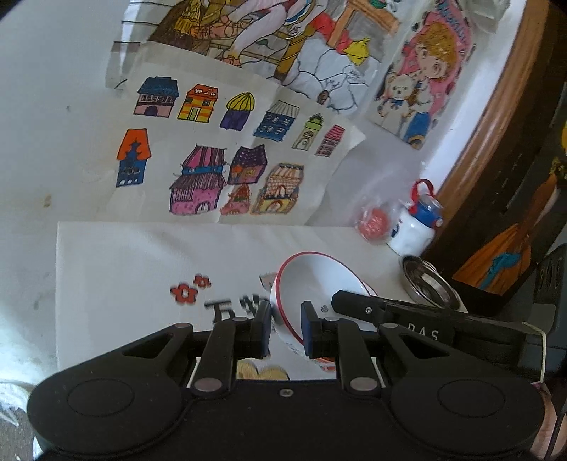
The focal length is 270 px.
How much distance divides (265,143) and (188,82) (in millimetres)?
145

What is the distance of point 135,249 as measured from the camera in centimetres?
29.3

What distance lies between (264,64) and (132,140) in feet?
0.607

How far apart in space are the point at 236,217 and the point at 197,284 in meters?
0.158

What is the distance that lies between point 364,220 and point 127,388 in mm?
578

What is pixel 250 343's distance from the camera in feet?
0.319

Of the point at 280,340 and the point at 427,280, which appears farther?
the point at 427,280

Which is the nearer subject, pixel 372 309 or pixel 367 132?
pixel 372 309

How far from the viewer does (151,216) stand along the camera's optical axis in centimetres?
33.7

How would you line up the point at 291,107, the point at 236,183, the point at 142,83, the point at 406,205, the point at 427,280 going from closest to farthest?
the point at 142,83
the point at 291,107
the point at 236,183
the point at 427,280
the point at 406,205

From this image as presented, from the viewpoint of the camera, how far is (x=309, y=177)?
0.456m

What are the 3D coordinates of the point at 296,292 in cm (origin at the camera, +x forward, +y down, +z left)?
(18.0, 3.2, -0.8)

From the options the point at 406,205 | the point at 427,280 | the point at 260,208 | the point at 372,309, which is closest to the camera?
the point at 372,309

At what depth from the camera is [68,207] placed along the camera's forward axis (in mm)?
255

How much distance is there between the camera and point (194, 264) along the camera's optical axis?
0.323 metres

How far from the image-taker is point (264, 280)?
357 mm

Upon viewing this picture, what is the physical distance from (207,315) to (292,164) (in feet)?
0.886

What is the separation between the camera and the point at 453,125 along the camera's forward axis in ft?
1.841

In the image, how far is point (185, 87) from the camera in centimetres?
24.9

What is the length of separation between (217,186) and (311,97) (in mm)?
189

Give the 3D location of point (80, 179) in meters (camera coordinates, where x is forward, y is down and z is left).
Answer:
(0.246, -0.079, 0.251)

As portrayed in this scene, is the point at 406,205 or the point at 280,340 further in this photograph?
the point at 406,205

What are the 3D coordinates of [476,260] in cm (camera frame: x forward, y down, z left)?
(84.4, 6.1, -74.5)
